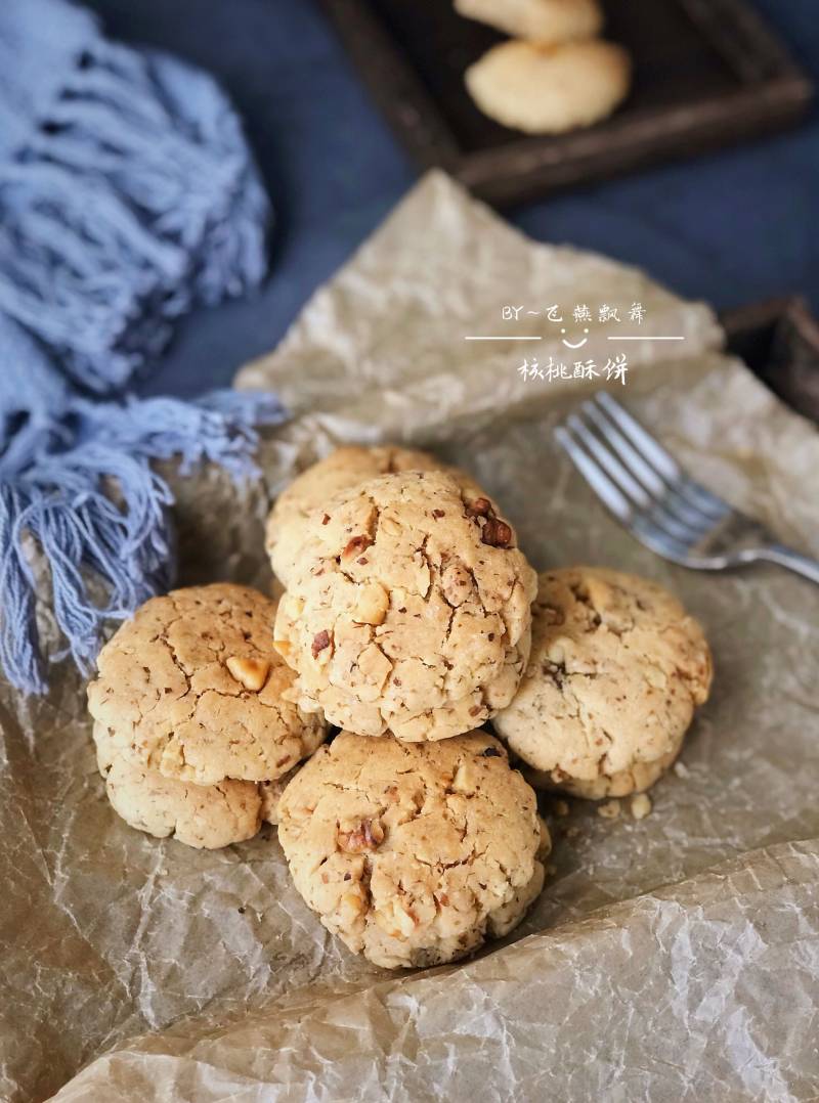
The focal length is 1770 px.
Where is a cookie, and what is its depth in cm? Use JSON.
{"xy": [413, 844], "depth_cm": 37.8}
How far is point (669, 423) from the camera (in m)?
0.503
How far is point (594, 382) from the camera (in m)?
0.485
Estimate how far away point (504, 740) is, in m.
0.408
